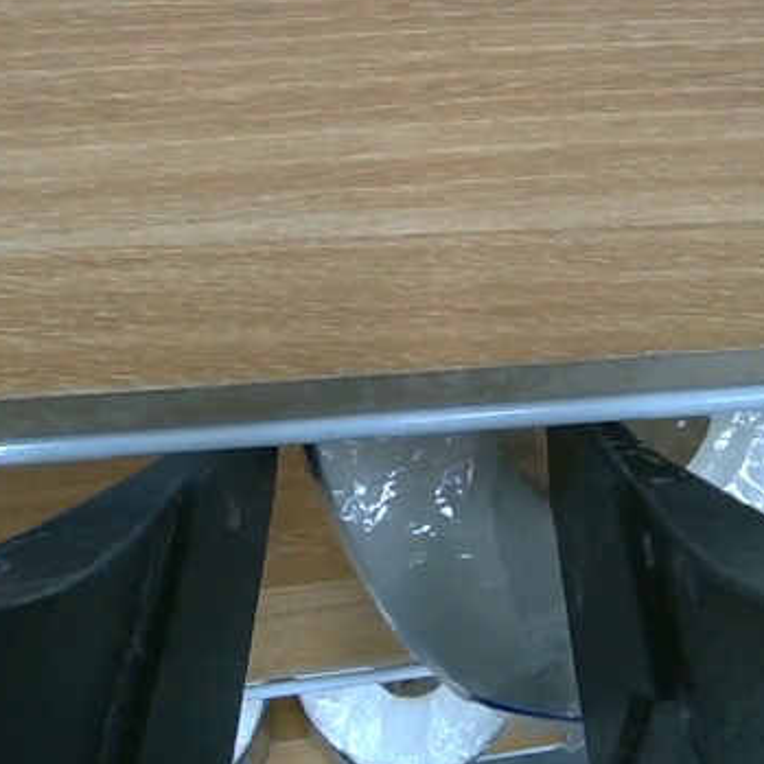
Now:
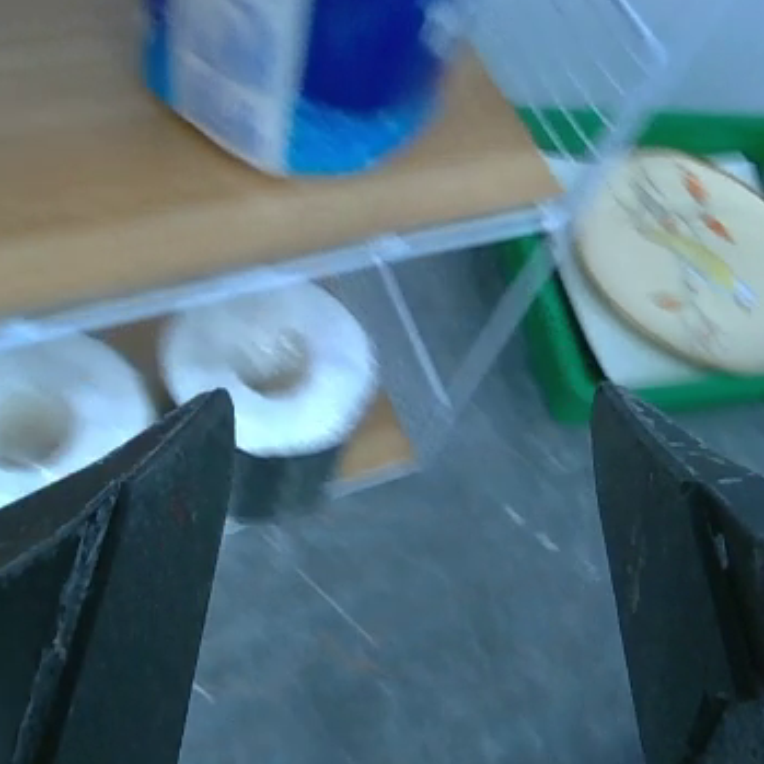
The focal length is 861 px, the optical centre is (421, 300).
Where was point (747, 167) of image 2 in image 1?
out of view
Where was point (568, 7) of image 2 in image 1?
out of view
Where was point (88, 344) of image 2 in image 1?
hidden
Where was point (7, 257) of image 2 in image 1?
hidden
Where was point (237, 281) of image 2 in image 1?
[330, 678]
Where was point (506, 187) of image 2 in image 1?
hidden
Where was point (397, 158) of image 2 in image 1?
hidden
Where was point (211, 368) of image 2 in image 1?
hidden
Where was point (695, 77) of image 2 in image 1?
out of view
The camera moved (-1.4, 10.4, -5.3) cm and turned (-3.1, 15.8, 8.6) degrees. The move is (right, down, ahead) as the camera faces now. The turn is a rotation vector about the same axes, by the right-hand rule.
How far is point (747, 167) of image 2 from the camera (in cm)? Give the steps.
In image 1: out of view, so can't triangulate
Depth ≈ 72.3 cm
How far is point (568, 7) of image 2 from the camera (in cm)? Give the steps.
In image 1: out of view, so can't triangulate
Depth ≈ 66.2 cm
